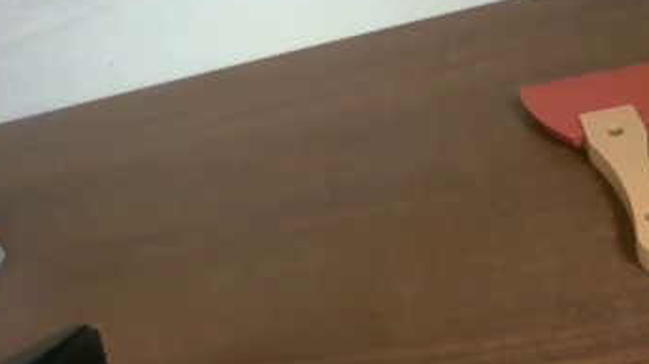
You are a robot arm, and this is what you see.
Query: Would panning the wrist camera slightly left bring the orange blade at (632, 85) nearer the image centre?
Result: no
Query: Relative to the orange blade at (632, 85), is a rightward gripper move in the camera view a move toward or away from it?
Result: toward
